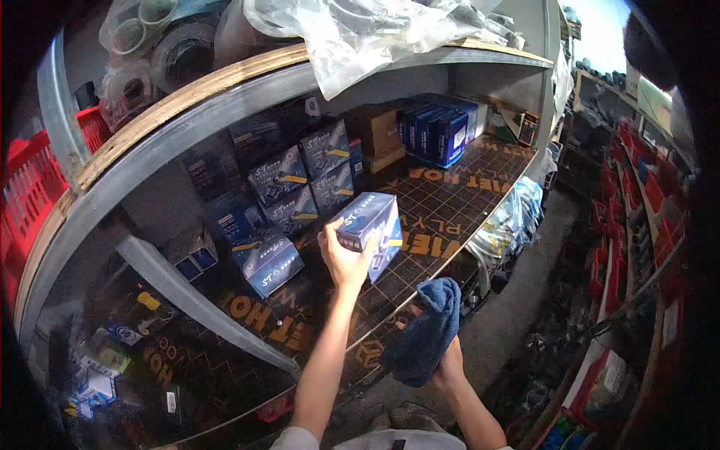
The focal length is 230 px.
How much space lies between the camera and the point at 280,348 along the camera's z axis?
1.267 feet

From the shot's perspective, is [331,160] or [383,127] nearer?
[331,160]

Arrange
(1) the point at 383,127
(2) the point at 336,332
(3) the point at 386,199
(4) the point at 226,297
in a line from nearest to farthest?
1. (2) the point at 336,332
2. (3) the point at 386,199
3. (4) the point at 226,297
4. (1) the point at 383,127

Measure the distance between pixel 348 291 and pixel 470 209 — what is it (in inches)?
16.15

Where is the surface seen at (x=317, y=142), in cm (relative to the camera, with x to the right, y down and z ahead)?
(-7.9, -19.2, 48.7)

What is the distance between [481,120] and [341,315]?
962 millimetres

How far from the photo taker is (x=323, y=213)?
0.617m

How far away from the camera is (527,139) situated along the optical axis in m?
0.725

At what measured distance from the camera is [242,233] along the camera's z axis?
565 mm

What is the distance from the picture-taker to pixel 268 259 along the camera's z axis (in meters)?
0.435

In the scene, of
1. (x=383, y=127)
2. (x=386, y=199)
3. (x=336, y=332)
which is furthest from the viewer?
(x=383, y=127)

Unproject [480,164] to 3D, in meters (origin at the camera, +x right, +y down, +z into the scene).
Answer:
(0.445, -0.222, 0.698)

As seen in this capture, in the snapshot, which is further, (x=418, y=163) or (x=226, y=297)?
(x=418, y=163)

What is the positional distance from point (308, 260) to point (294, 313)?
0.142m

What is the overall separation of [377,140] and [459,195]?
309mm

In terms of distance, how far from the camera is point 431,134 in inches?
25.81

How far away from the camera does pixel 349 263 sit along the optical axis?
0.353 meters

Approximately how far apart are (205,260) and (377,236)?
0.475 meters

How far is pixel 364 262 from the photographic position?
363 millimetres

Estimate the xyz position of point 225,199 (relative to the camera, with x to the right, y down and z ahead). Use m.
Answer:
(-0.313, -0.070, 0.502)

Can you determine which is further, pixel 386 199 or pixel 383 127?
pixel 383 127

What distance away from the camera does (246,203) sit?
53.5 cm

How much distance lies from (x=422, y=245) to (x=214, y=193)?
20.01 inches
